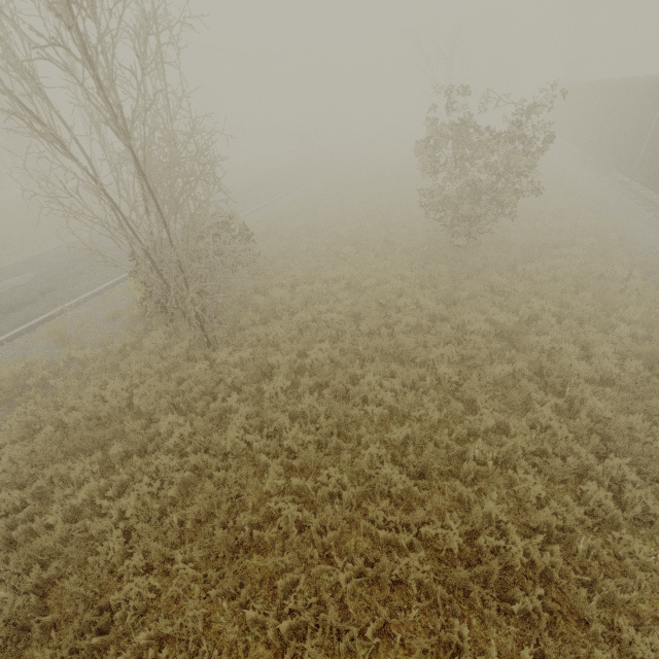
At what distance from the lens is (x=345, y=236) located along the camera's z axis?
15.7 meters

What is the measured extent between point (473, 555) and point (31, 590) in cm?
648

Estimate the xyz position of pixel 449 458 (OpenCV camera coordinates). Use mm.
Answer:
(2277, 2453, 6254)

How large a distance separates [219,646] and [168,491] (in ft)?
7.89

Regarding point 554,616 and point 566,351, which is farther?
point 566,351

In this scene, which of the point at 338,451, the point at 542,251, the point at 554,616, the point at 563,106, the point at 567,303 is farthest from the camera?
the point at 563,106

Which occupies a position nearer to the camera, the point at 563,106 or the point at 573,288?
the point at 573,288

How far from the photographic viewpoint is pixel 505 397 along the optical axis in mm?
7391

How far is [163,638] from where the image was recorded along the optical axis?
4.38 metres

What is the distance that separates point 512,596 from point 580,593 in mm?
821

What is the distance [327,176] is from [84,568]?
30498 mm

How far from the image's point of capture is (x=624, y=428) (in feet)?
19.9

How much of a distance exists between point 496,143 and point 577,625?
1214cm

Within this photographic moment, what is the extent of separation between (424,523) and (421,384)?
3.00 meters

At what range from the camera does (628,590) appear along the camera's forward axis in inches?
174

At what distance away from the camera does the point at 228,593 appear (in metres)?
4.70

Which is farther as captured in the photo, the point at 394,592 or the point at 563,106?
the point at 563,106

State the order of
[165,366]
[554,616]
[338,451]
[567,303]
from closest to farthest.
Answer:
[554,616], [338,451], [165,366], [567,303]

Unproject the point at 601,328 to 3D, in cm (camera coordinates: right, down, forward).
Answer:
(745, -1, 901)

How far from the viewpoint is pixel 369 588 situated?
4680 millimetres

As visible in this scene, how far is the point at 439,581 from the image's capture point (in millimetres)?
4695
